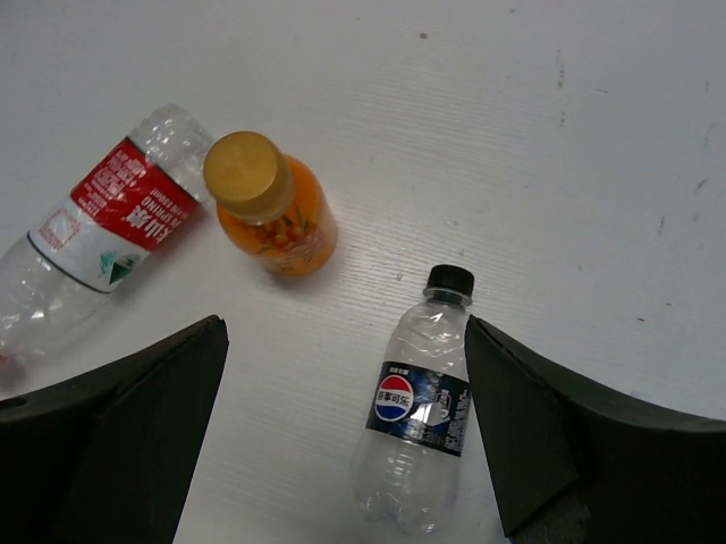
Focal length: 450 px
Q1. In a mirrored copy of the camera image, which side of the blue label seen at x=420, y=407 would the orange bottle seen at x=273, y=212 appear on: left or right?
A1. right

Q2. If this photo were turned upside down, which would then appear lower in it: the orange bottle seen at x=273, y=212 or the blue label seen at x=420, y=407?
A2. the orange bottle

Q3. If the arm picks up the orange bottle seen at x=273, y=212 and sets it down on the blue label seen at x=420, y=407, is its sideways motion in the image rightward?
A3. yes

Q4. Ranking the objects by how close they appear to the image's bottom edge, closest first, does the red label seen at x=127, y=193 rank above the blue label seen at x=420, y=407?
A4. no

